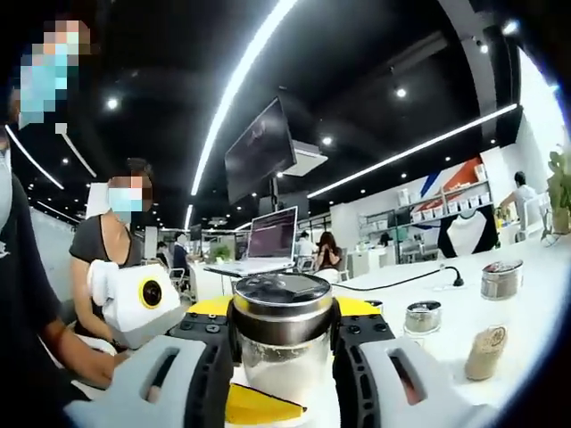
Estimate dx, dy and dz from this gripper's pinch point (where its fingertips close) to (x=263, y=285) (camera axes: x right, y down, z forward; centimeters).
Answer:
(-2.2, -1.5, -2.9)

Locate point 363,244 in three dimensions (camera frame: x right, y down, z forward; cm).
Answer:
(176.0, 68.6, 384.9)

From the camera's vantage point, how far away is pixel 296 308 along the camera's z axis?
79 mm

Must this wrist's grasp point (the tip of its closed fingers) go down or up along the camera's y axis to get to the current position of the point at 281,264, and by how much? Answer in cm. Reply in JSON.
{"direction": "down", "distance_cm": 14.9}

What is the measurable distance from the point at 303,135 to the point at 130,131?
3298 mm

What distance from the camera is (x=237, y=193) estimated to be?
3.390 feet

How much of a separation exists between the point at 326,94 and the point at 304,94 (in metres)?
0.33

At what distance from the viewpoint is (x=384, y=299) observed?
17.32 inches

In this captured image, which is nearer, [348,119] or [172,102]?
[172,102]

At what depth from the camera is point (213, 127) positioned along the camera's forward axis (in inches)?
87.15

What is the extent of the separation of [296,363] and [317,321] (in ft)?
0.09

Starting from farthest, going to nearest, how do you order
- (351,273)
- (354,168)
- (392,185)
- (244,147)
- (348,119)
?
(392,185) > (354,168) > (351,273) > (348,119) > (244,147)

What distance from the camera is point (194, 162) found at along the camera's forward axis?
12.331 feet

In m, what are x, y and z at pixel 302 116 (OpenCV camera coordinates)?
(0.320, -1.595, 2.799)

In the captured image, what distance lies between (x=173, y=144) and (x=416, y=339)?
400.2cm

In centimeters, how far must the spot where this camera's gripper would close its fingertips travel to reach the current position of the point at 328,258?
239.0

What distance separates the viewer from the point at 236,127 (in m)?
2.98

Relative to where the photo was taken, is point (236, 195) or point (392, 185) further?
point (392, 185)

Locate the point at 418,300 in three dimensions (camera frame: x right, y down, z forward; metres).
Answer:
(0.338, 0.219, 0.343)

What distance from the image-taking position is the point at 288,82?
2123 mm

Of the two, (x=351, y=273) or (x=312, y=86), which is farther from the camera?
(x=351, y=273)

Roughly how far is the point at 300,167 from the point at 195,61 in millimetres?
2609

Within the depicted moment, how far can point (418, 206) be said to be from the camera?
411.6cm

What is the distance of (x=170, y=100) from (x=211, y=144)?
1.00m

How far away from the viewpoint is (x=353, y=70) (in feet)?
6.02

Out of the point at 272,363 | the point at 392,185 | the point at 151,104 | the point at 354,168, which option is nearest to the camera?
the point at 272,363

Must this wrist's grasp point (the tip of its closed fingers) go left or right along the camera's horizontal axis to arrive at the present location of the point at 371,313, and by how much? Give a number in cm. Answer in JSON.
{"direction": "right", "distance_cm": 3.3}
